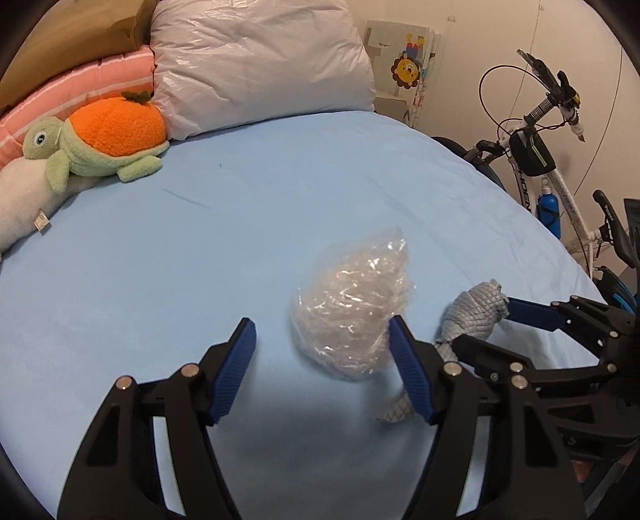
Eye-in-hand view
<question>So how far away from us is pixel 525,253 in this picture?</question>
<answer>23.5 centimetres</answer>
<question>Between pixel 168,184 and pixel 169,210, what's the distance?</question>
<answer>5.2 centimetres</answer>
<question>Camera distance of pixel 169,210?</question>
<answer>19.4 centimetres</answer>
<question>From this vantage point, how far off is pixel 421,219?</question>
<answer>23.5 centimetres</answer>
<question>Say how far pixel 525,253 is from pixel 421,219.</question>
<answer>16.3 centimetres</answer>
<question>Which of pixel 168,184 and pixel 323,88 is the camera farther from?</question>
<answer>pixel 323,88</answer>
